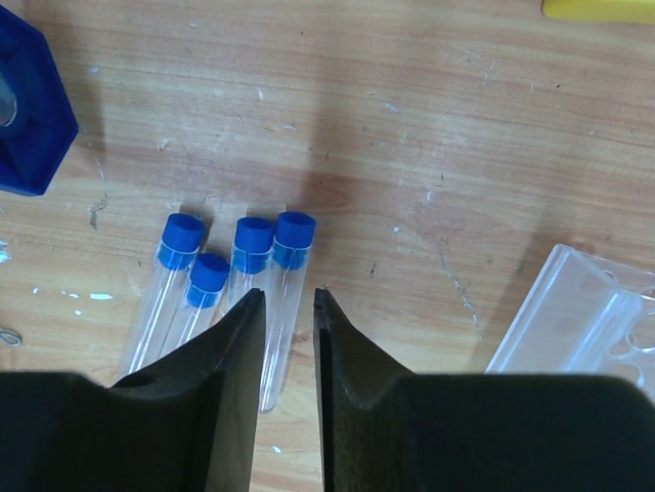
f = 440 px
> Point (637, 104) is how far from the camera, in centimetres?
Point (637, 104) sits about 14 cm away.
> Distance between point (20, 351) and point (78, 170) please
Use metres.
Looks like 0.09 m.
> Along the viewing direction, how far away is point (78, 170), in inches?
6 in or so.
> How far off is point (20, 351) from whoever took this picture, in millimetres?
Roughly 178 mm.
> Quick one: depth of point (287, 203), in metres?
About 0.15 m from the camera.
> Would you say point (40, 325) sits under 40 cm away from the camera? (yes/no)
Yes
